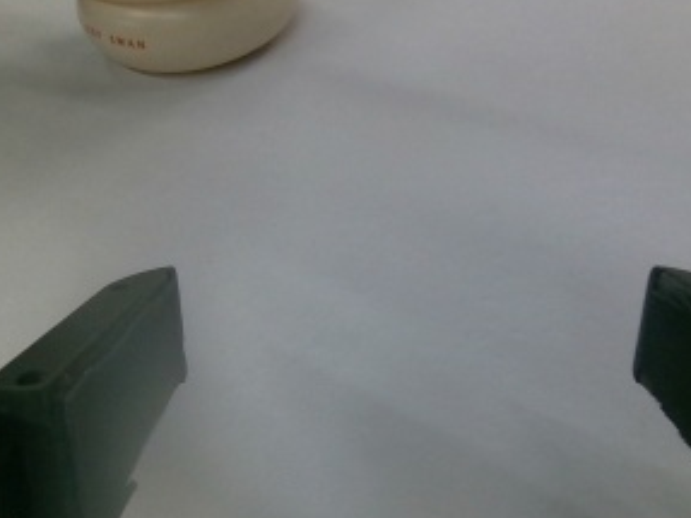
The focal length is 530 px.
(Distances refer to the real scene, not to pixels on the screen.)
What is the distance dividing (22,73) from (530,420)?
10.56 inches

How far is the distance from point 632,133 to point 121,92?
0.685ft

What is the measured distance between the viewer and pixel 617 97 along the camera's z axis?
0.641ft

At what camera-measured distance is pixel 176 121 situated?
21.5 centimetres

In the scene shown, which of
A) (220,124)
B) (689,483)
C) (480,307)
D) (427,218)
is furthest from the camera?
(220,124)

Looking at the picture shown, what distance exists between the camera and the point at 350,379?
136 mm

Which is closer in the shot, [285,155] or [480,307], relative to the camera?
[480,307]

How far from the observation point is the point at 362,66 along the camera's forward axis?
226mm

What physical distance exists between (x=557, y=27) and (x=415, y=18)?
0.213ft

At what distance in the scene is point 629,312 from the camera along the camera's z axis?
13.9 centimetres

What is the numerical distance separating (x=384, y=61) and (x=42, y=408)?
0.20 meters

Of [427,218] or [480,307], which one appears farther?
[427,218]

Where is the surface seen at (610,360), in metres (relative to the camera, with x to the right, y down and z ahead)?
(0.068, 0.026, 0.131)

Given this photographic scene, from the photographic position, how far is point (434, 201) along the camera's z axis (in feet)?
0.56

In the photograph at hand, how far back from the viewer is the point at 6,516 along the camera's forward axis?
0.204ft

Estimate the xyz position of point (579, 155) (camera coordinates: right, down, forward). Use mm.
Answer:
(81, -36, 178)

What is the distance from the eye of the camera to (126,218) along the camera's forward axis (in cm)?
18.3

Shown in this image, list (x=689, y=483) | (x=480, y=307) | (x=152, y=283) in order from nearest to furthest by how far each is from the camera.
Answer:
(x=152, y=283) < (x=689, y=483) < (x=480, y=307)

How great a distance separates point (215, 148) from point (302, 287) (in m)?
0.08

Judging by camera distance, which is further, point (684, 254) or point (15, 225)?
point (15, 225)

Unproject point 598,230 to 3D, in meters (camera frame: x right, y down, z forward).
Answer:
(0.077, -0.009, 0.157)

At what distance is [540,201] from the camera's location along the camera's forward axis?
167mm
